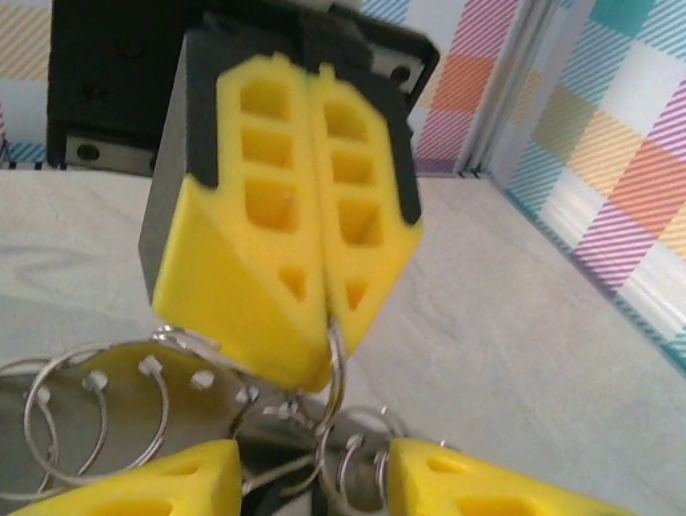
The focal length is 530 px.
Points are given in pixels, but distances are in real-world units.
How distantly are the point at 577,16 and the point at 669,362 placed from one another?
1.553 ft

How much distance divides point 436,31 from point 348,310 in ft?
2.521

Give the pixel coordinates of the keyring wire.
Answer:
(339,355)

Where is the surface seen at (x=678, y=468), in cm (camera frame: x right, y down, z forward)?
(29.3, 18.5, 47.1)

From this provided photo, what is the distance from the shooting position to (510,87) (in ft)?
2.784

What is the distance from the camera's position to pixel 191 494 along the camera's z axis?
69 millimetres

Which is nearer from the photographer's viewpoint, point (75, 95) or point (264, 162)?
point (264, 162)

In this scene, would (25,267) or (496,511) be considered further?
(25,267)

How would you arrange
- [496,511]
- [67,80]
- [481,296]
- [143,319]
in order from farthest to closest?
[481,296] > [143,319] > [67,80] > [496,511]

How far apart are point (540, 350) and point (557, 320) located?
6.5cm

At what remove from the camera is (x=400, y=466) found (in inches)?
3.20

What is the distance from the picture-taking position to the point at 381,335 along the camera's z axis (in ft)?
1.703

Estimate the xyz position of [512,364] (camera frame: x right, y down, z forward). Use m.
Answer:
(0.167, 0.106, 0.527)

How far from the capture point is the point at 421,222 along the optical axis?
0.359ft

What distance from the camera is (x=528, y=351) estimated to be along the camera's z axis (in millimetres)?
549

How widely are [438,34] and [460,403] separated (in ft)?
1.795

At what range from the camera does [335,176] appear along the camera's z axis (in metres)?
0.109

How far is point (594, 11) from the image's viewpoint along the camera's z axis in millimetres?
721
